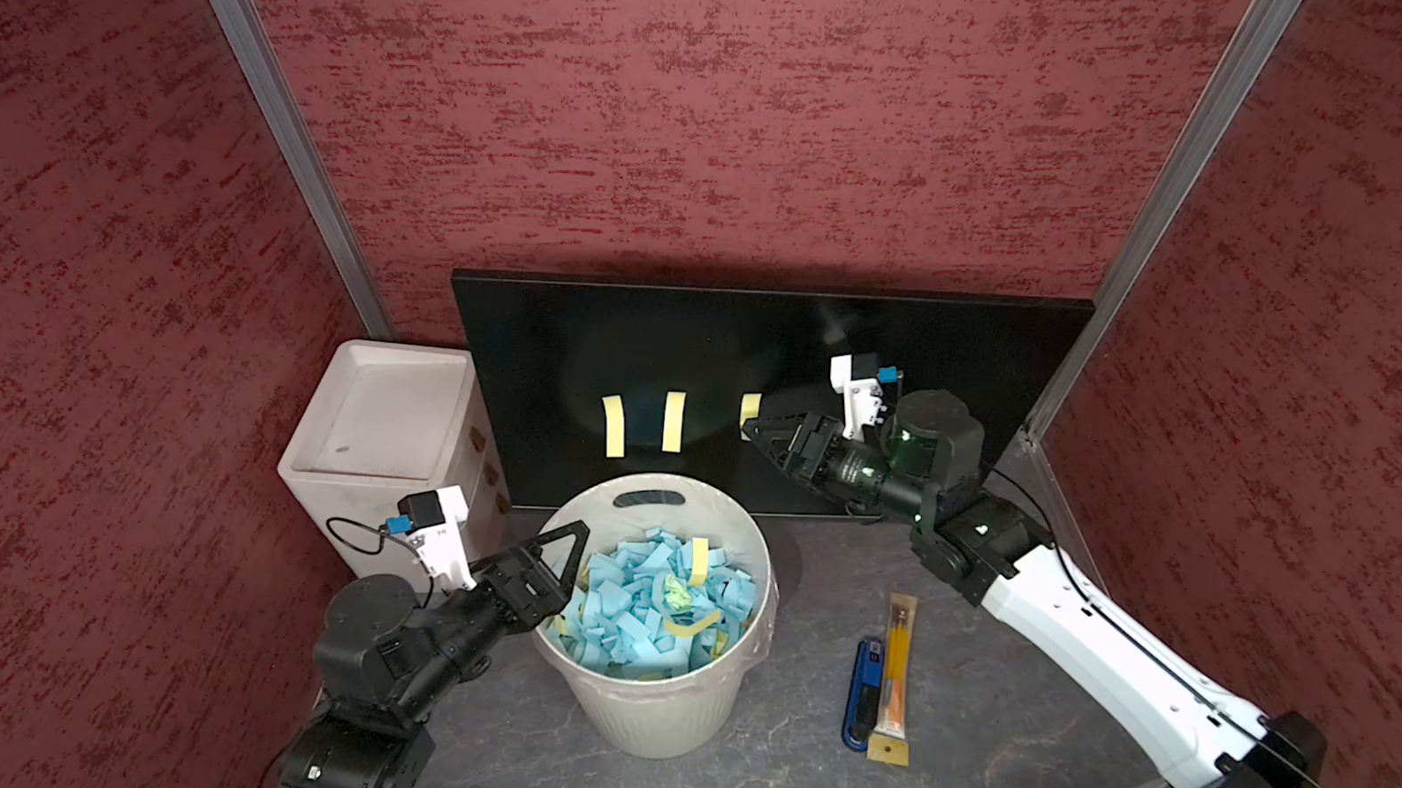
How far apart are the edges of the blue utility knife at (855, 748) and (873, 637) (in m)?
0.150
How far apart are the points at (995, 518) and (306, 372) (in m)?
0.907
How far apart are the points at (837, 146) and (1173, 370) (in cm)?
57.9
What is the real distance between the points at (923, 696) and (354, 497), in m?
0.810
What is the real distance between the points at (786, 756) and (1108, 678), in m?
0.484
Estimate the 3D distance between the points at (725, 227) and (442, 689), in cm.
74.9
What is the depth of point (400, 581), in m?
0.455
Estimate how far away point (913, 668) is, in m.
0.917
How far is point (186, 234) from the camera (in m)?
0.694
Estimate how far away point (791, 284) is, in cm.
103.1
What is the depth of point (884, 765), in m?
0.845
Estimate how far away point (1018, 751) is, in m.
0.852
